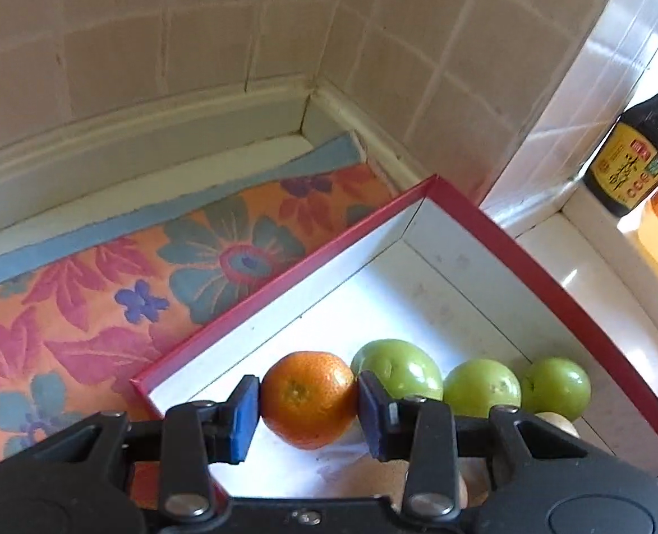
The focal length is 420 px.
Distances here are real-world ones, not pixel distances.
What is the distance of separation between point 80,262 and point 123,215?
4.9 cm

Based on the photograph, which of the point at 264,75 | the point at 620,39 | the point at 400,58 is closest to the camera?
the point at 620,39

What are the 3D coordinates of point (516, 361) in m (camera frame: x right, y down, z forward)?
(0.133, 0.065, 0.270)

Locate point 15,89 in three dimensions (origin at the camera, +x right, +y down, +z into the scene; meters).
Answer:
(-0.190, -0.113, 0.187)

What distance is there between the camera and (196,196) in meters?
0.28

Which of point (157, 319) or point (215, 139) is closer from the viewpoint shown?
point (157, 319)

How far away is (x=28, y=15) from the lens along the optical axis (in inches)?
6.23

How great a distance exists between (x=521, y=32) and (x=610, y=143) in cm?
26.0

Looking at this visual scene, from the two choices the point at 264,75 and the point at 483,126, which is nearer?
the point at 483,126

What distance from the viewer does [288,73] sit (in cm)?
33.3

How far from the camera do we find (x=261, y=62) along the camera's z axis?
30.6cm

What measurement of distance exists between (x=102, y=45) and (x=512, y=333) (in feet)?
1.10

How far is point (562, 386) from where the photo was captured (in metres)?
0.22

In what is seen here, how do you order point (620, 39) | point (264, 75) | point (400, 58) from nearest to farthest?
1. point (620, 39)
2. point (400, 58)
3. point (264, 75)

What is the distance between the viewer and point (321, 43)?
32.6cm

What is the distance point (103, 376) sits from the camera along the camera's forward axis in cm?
19.2

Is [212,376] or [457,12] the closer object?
[212,376]

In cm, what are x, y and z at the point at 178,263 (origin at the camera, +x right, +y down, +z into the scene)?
(-9.1, -0.3, 24.2)

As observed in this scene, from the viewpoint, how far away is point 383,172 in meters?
0.32

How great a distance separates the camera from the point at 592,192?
1.352 feet

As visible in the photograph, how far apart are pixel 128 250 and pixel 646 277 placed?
0.51 m

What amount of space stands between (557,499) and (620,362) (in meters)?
0.23

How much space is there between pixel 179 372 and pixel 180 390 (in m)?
0.02
